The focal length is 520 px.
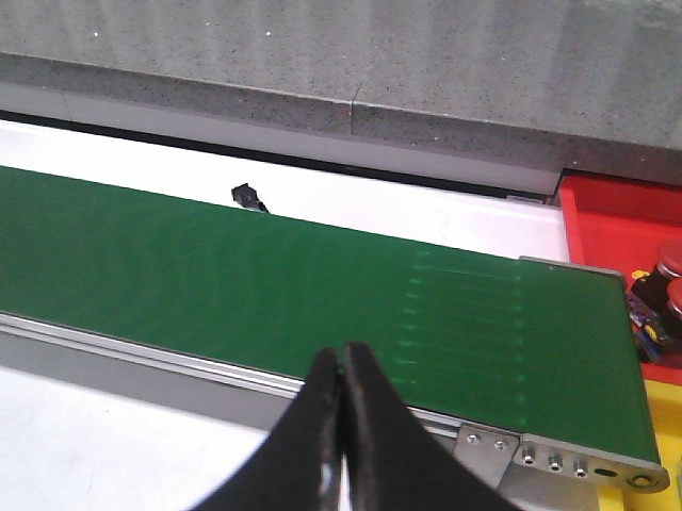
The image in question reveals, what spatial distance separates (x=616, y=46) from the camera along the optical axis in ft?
2.182

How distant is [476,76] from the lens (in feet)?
1.931

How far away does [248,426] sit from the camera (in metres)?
0.374

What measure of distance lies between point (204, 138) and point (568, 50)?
0.456 m

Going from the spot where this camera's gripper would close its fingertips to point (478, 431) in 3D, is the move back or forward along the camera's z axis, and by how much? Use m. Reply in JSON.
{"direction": "forward", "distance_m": 0.189}

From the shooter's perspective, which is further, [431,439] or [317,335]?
[317,335]

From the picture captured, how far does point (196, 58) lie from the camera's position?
60.4 centimetres

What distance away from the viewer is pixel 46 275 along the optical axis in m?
0.383

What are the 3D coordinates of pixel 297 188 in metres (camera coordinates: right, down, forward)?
(-0.044, -0.060, 0.582)

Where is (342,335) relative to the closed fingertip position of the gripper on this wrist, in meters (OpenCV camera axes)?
(0.000, 0.030, 0.231)

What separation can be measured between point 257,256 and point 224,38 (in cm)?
36.3

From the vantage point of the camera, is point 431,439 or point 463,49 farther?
point 463,49

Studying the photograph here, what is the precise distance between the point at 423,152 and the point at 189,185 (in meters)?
0.261

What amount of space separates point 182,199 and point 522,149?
33.0 centimetres

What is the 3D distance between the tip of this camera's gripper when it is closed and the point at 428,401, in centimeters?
21.3

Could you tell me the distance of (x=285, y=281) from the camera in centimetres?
38.2

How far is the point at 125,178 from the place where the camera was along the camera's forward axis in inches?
23.23

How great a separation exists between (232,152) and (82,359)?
12.80 inches

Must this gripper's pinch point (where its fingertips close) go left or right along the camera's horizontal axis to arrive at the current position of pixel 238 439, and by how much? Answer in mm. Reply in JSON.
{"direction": "left", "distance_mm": 72}

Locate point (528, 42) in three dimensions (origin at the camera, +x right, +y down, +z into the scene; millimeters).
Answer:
(239, -252, 664)

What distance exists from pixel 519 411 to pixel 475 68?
1.380 ft

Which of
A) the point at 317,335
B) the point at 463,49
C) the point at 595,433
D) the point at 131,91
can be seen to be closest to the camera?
the point at 595,433

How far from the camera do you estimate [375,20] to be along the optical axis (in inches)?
27.67

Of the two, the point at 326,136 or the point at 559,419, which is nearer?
the point at 559,419

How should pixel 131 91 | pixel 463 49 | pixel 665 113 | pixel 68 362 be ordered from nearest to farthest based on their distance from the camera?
pixel 68 362, pixel 665 113, pixel 131 91, pixel 463 49

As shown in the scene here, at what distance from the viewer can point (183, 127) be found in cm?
62.4

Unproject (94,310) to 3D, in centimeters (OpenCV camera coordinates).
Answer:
(-16.5, 4.6, 35.9)
